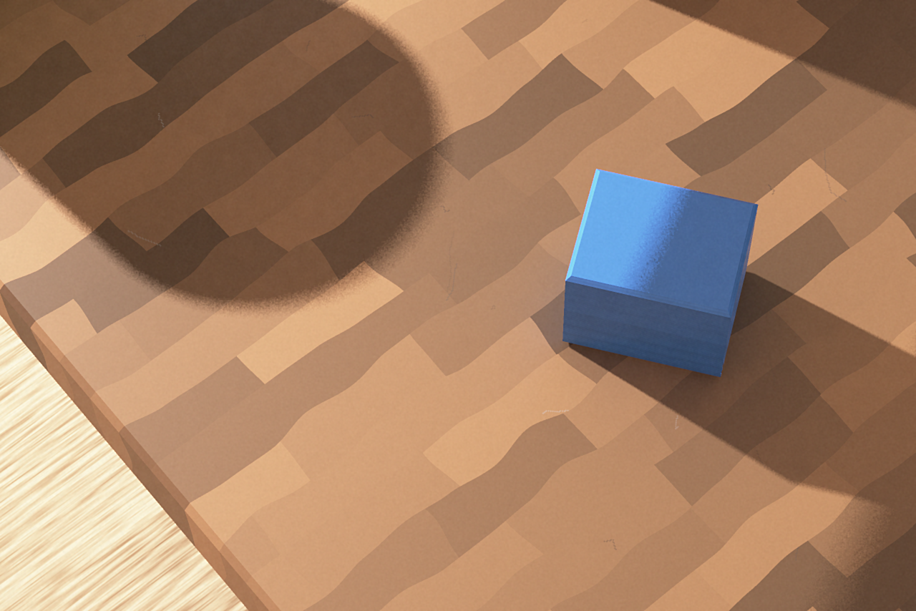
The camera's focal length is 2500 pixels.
### Is the spot at pixel (168,591) further back in the scene than the block at (658,272)?
A. Yes
B. No
A. Yes

### Is the spot at pixel (1,492) further back in the scene than the spot at pixel (603,294)?
A. Yes
B. No
A. Yes

### How far away from the viewer does the spot at pixel (654,237) sit?
A. 64.7 cm
B. 43.0 cm
A. 64.7 cm

### Checking: how far is the spot at pixel (710,338) from my camera right now?
A. 35.7 cm
B. 65.1 cm
C. 118.6 cm
D. 216.3 cm
B. 65.1 cm

### Compute the norm of the vector from the block at (658,272) to the spot at pixel (1,492).
A. 133.4 cm
B. 75.8 cm
B. 75.8 cm

### How far does the camera sit from the spot at pixel (713,260)?
A. 29.8 cm
B. 64.4 cm
C. 139.1 cm
D. 300.5 cm
B. 64.4 cm

